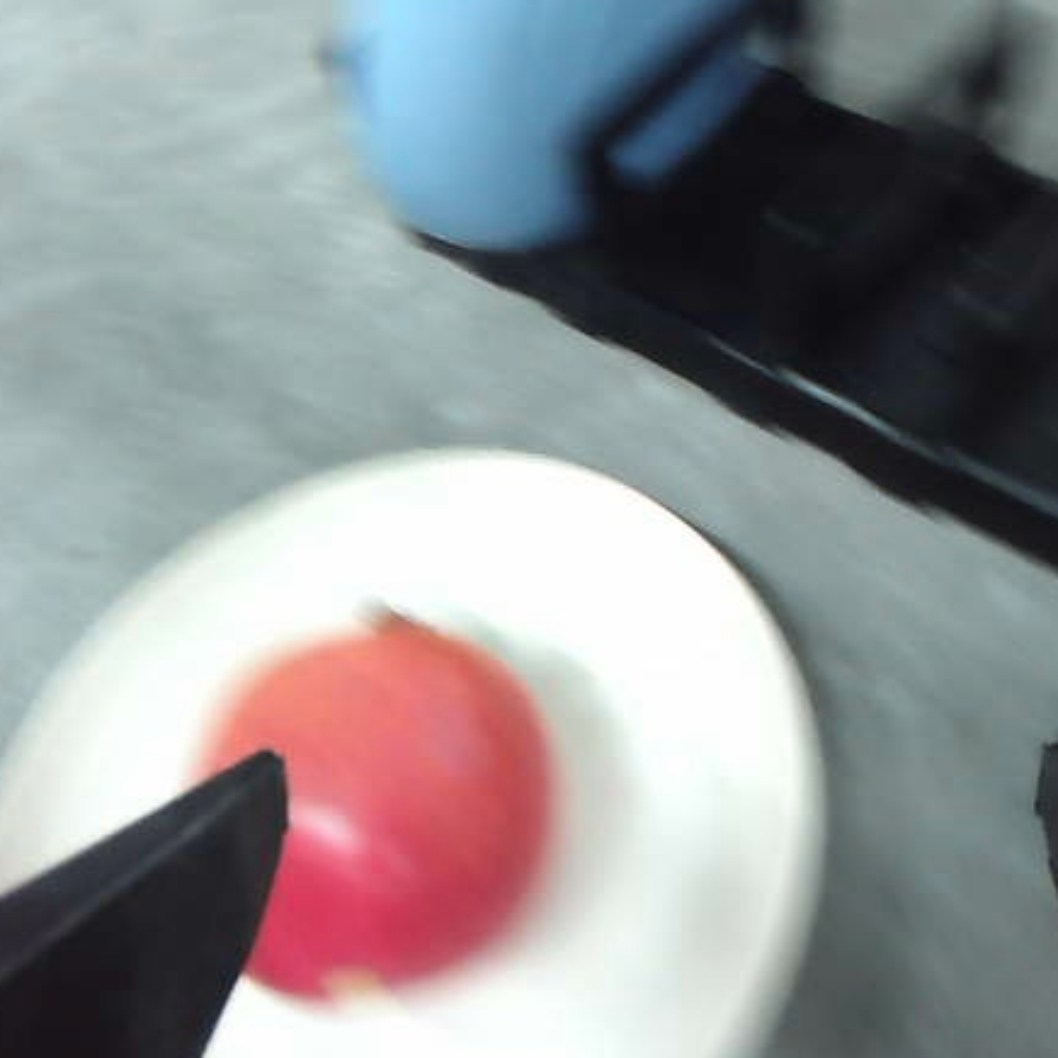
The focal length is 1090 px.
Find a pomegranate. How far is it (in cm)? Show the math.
Location: (404, 729)
Endpoints: (347, 636), (424, 974)
Size in the image = sqrt((424 - 347)**2 + (974 - 636)**2) = 347 px
True size ~ 6.6 cm
Distance = focal length * true size / size in the image = 1090 * 6.6 / 347 = 20.7 cm
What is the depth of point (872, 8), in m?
0.42
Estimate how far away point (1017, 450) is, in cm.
29.5
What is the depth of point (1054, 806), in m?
0.12
